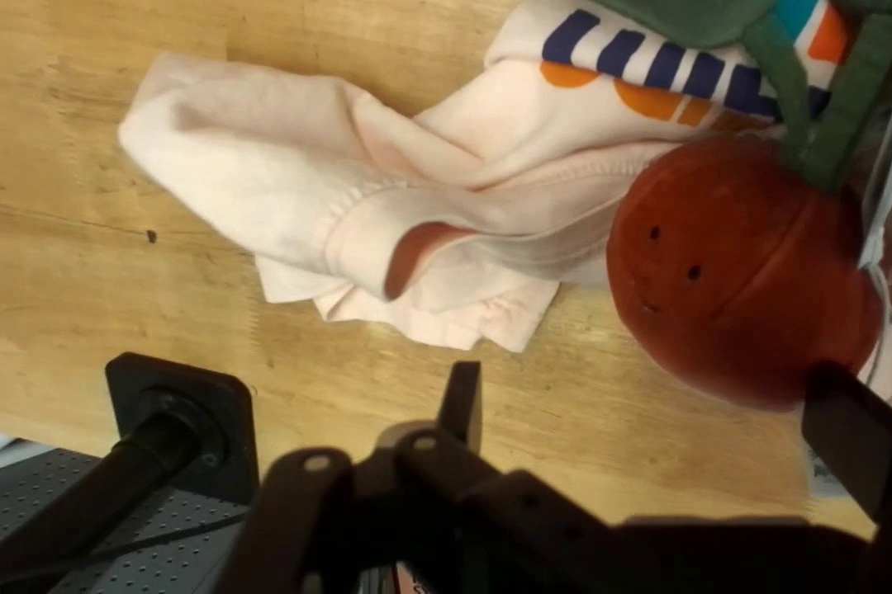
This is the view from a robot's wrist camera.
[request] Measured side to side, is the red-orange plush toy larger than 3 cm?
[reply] yes
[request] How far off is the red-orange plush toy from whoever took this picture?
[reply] 14.8 cm
